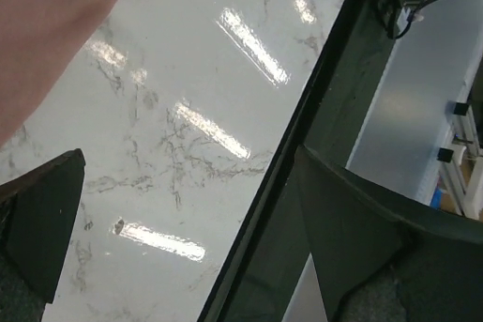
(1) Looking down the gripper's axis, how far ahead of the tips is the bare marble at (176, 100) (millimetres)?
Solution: Approximately 103 millimetres.
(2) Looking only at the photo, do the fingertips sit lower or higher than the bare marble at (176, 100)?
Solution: In the photo, the fingertips appear lower than the bare marble at (176, 100).
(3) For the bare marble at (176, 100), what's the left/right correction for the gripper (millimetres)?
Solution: Estimate: 9 millimetres to the left.
